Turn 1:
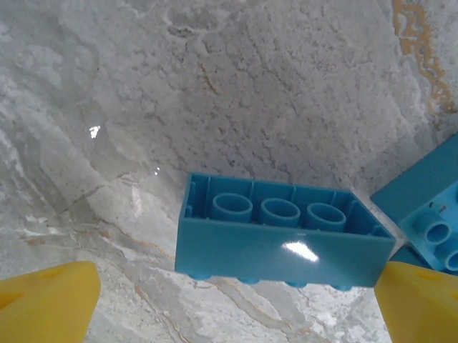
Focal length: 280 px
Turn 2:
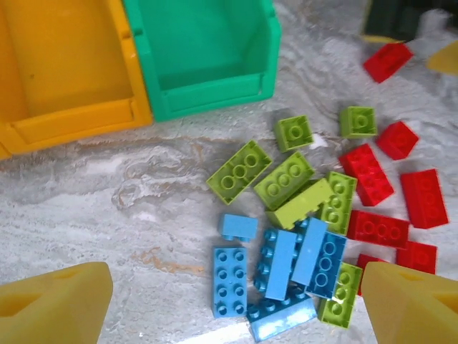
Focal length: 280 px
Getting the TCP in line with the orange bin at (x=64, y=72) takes 0.169 m to the left and 0.043 m up.
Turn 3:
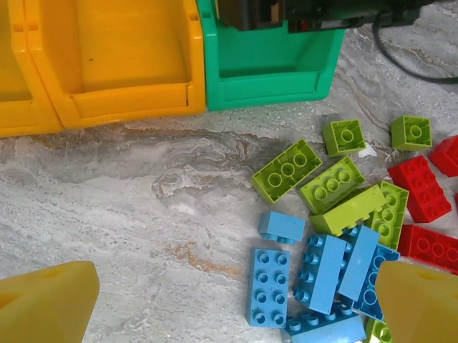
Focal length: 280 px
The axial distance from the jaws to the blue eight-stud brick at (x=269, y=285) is 0.106 m.
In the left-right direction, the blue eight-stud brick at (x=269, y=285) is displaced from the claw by 0.029 m to the right.
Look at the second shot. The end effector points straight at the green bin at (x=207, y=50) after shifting 0.032 m to the left and 0.060 m up.
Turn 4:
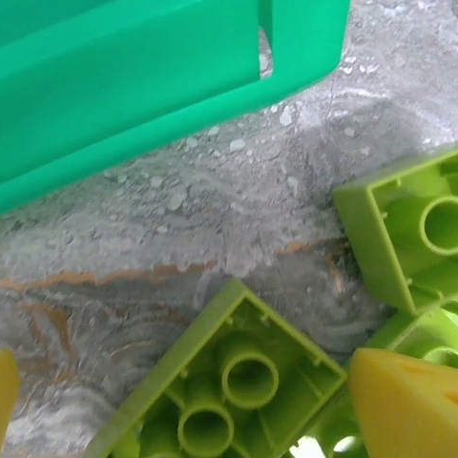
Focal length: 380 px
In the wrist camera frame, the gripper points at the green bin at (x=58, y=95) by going up.
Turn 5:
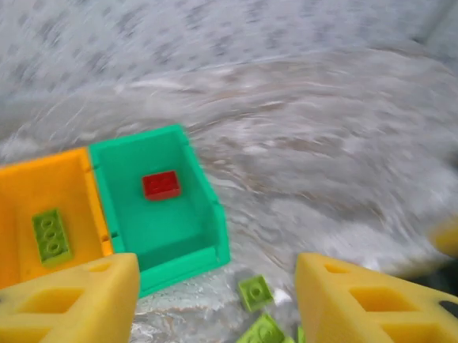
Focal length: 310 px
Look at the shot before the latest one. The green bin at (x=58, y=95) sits 0.062 m from the camera.
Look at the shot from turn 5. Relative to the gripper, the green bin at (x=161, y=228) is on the left.
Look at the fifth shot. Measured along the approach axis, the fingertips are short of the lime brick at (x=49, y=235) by 0.219 m.
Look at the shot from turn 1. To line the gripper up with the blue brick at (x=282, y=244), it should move 0.013 m to the right and 0.019 m up.
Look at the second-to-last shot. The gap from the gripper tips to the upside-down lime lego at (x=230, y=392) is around 0.013 m.
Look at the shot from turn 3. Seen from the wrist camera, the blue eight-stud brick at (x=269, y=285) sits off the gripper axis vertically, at 0.120 m down.
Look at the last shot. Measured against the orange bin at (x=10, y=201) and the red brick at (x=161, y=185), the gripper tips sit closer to the red brick.
